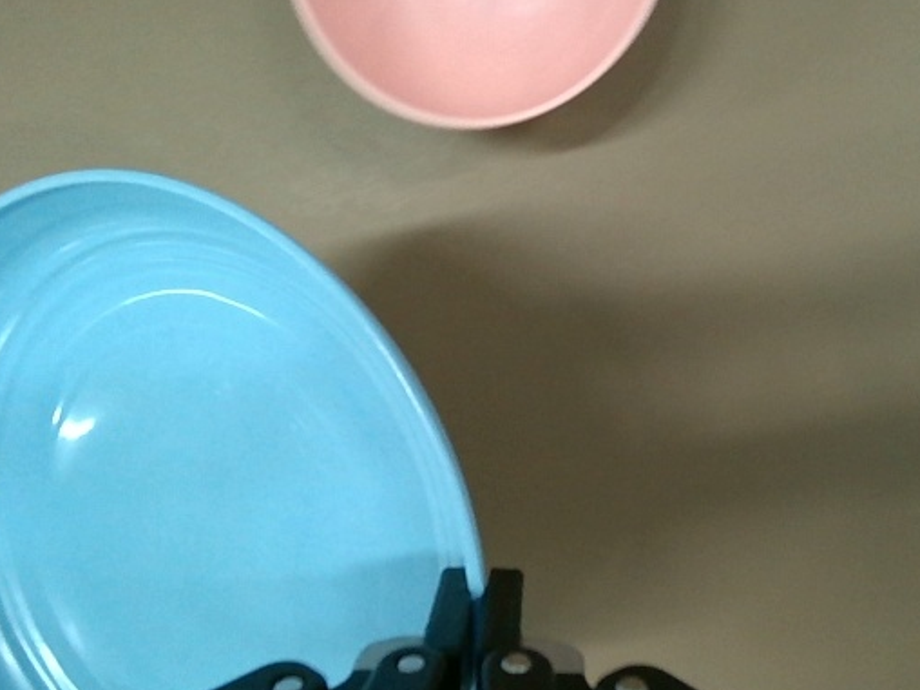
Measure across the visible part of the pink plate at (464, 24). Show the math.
Actual size ≈ 11.6 cm
Opposite edges: (303, 24), (642, 24)
Apparent size = 642 - 303 = 339 px
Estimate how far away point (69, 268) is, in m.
0.184
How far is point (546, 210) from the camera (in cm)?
30.0
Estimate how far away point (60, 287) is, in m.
0.188
